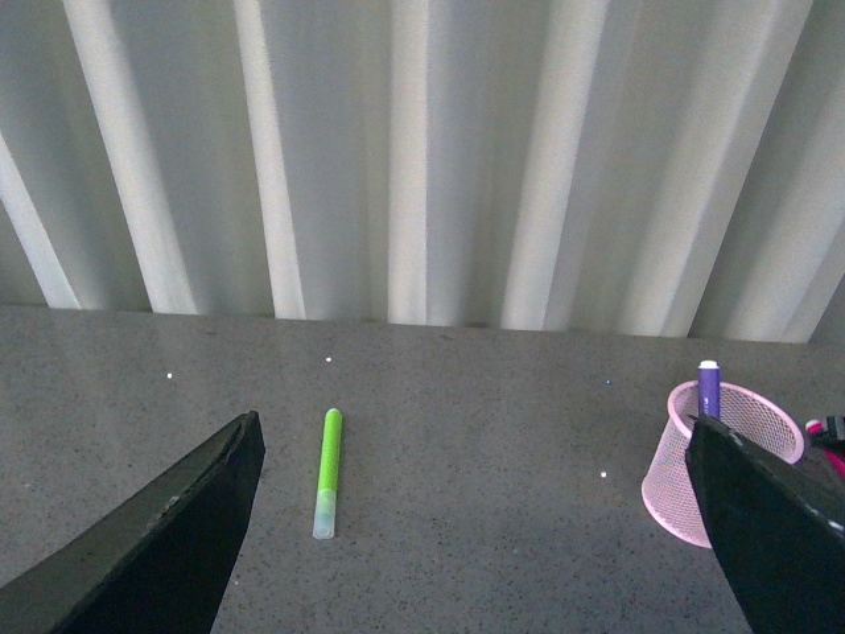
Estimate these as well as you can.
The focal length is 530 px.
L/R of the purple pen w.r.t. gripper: right
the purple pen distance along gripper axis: 254 millimeters
